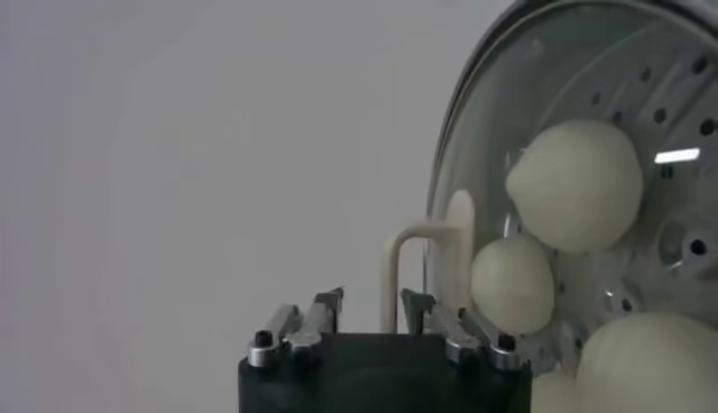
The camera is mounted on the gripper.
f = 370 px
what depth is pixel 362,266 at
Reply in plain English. From where the picture was taken, pixel 362,266 is about 53.5 centimeters away.
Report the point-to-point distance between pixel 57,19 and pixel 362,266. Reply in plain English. The actual distance between pixel 57,19 and pixel 362,266 is close to 51.9 centimeters.
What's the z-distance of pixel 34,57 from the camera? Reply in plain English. Along the camera's viewing axis, pixel 34,57 is 47.9 centimeters out.
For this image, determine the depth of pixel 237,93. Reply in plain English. The camera sees pixel 237,93 at a depth of 50.2 centimeters.
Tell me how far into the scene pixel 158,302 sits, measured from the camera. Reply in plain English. The z-distance from the camera to pixel 158,302 is 51.6 centimeters.
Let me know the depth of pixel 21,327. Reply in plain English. In this image, the depth of pixel 21,327 is roughly 50.8 centimeters.
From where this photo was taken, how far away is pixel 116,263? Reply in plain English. The estimated depth of pixel 116,263 from the camera is 50.6 centimeters.
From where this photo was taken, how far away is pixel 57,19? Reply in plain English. The camera sees pixel 57,19 at a depth of 47.5 centimeters.
